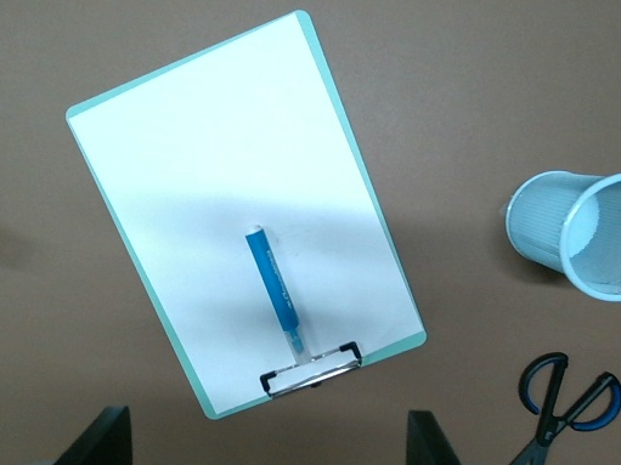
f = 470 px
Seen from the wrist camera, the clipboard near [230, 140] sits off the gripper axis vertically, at 12.6 centimetres up.
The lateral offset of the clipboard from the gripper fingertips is 5.0 centimetres left.
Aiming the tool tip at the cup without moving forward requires 26.8 centimetres right and 4.8 centimetres up.
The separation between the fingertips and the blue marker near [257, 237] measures 25.0 centimetres.
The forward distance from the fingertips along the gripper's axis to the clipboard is 25.4 centimetres.
